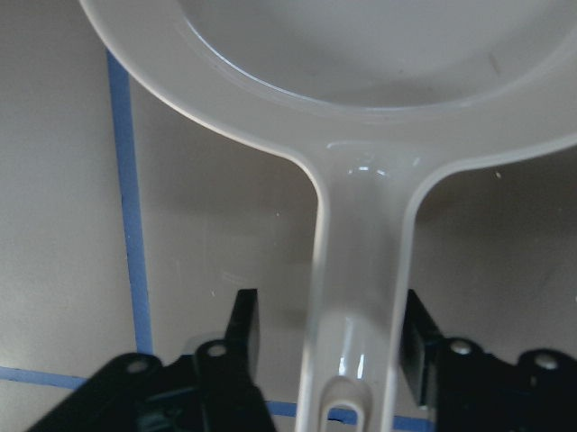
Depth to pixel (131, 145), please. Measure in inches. ~8.2 in
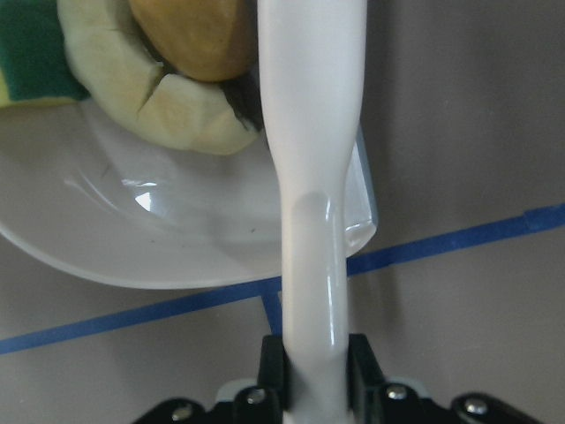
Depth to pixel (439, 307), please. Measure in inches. ~8.5 in
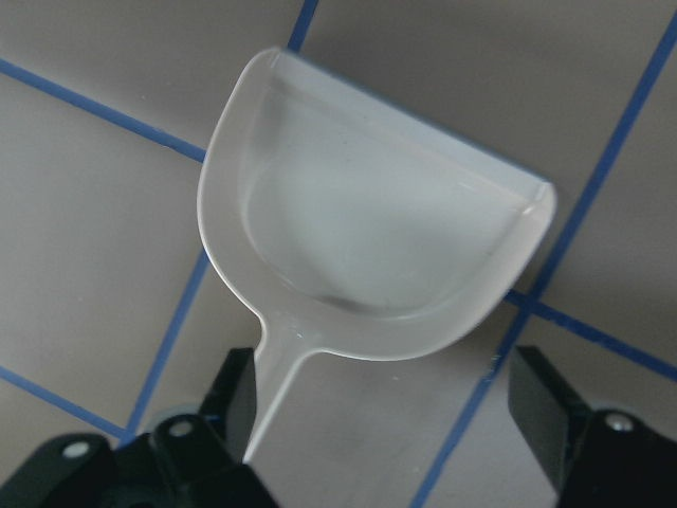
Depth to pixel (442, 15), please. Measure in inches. ~12.0 in
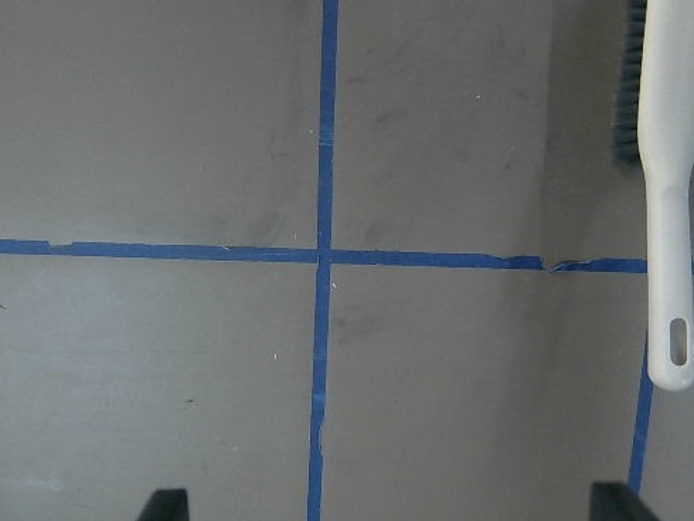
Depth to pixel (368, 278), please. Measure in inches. ~18.2 in
